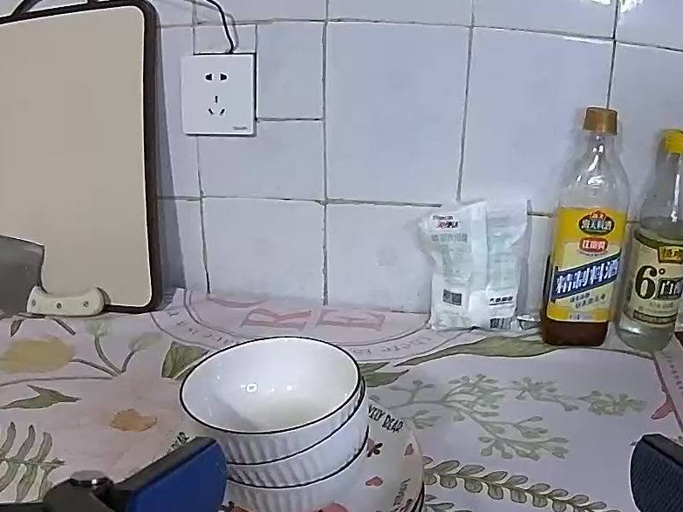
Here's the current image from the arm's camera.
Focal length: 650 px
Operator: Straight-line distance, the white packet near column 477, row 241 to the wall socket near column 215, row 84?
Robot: roughly 34.6 cm
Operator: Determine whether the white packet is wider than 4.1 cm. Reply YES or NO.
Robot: YES
